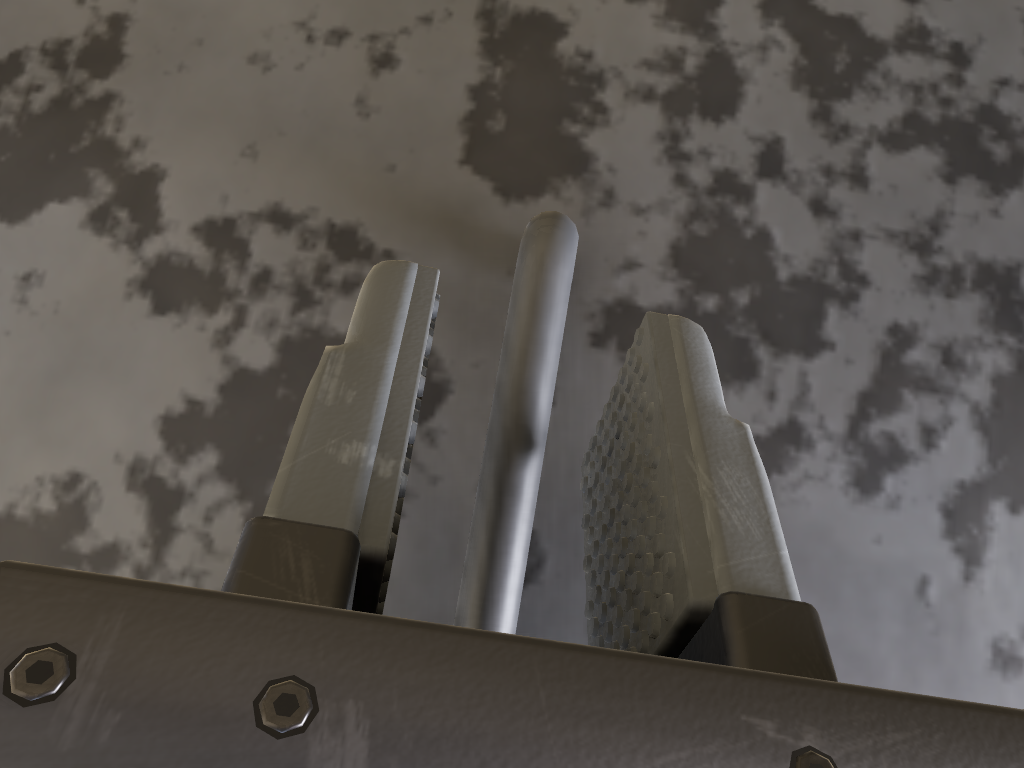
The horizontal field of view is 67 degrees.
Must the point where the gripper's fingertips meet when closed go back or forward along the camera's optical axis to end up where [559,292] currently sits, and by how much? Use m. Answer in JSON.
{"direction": "forward", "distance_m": 0.022}

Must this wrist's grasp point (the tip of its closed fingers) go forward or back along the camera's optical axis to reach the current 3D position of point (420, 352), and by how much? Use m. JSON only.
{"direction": "back", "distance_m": 0.030}

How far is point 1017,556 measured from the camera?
0.181 metres

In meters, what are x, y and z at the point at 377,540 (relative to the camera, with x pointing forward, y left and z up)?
(0.080, 0.014, -0.016)

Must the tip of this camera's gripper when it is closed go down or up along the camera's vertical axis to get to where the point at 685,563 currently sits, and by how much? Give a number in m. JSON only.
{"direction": "down", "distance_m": 0.021}

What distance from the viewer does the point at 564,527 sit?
181 mm

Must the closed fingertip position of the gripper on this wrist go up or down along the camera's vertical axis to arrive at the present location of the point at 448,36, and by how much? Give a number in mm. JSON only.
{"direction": "up", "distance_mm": 93}

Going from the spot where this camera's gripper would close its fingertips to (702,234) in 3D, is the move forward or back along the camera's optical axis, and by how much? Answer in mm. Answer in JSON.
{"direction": "forward", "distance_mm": 64}

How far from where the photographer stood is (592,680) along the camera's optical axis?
0.066m

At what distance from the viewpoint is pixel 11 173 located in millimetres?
208

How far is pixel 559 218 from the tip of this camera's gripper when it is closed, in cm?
4.5

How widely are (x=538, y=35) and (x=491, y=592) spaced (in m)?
0.149

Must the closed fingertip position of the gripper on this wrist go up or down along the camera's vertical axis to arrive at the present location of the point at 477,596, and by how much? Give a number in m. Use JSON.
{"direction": "down", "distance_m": 0.040}

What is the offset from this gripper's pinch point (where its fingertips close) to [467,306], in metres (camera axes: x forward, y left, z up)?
(0.061, 0.012, 0.018)

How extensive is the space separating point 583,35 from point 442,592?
149 mm

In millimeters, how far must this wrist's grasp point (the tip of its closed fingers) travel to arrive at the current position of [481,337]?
61

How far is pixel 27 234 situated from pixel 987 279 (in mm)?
247

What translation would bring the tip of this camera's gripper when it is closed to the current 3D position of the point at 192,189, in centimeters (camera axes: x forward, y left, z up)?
(7.2, 8.5, 5.0)

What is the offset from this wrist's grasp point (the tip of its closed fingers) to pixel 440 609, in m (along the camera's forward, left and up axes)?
(0.048, 0.018, -0.053)

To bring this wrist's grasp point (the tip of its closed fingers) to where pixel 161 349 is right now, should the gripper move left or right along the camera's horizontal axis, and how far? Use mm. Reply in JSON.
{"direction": "left", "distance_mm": 89}
